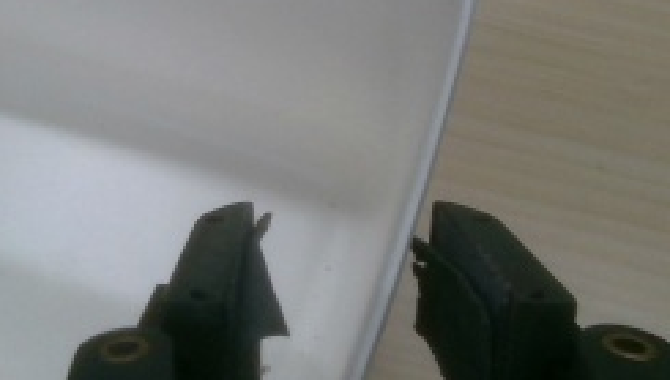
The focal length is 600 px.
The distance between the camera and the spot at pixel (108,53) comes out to 25.1 centimetres.
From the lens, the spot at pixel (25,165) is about 25.7 centimetres away.
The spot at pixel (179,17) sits 23.2 centimetres from the camera.
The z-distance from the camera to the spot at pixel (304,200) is 25.1 centimetres.
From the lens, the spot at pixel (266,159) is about 25.4 centimetres away.
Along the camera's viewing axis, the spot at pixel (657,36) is 28.8 centimetres out.
